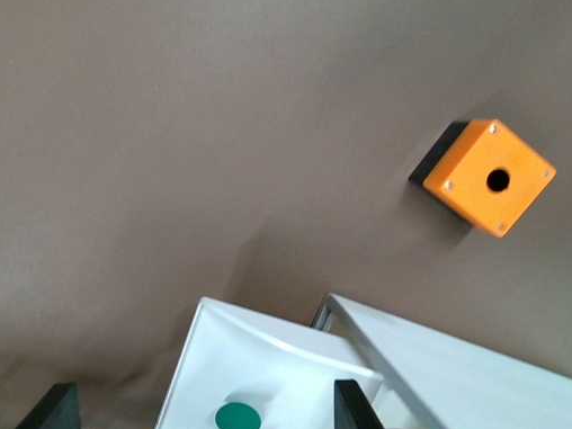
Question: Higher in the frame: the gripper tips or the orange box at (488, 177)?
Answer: The orange box at (488, 177).

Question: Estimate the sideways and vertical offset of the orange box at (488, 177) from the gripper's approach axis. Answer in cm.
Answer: Right by 23.4 centimeters; up by 8.1 centimeters.

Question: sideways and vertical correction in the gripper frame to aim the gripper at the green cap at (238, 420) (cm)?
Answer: Right by 1.5 centimeters; down by 11.9 centimeters.

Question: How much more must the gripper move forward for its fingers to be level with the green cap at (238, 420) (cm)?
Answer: 18.1 centimeters.

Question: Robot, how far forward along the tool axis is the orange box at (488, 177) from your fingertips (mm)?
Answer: 222 millimeters.

